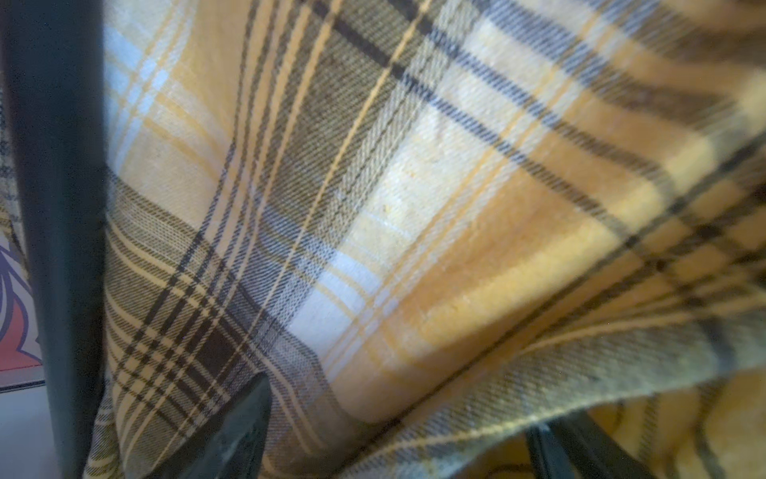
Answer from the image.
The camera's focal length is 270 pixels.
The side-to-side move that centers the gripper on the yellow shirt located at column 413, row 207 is 9 millimeters right.
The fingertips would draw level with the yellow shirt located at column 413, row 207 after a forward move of 13 millimeters.
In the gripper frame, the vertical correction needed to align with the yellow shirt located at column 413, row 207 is 59 millimeters up.
